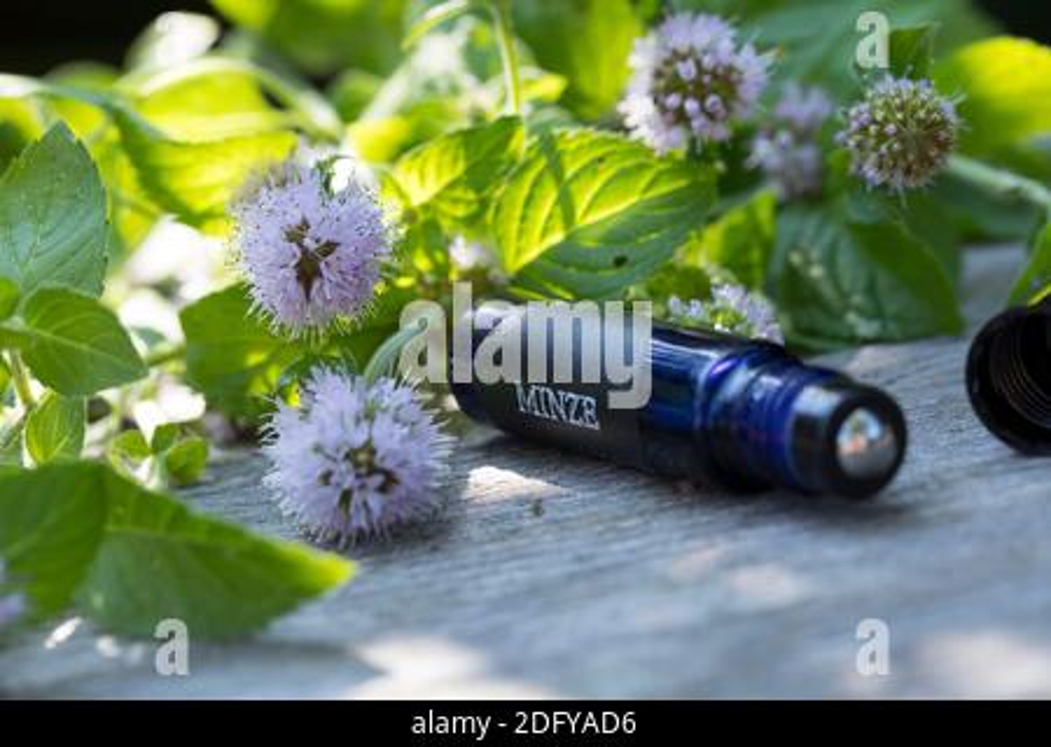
- The blue glass bottle is how far from the camera? Roughly is fine. Say it as you would aloud.
- thirty-five centimetres
- Tell me how far into the scene the spot at pixel (680, 477) sits, measured from the camera. Roughly is fine. Say it as you would aloud.
- thirty-six centimetres
- Checking: how far is the pink mint flower near (353, 456) from the blue glass bottle near (715, 419)? Roughly is fine. Say it as you would aloud.
- five centimetres
- camera to the pink mint flower near (353, 456) distance pls
Roughly is fine. Say it as you would aloud.
- thirty-five centimetres
- What is the distance between the camera and the green leaf near (192, 568)? Roughly is fine. Say it as you would aloud.
- thirty-three centimetres
- dist the spot at pixel (1047, 377) to the spot at pixel (680, 477)? Roughly is fine. Say it as you would aloud.
- six centimetres
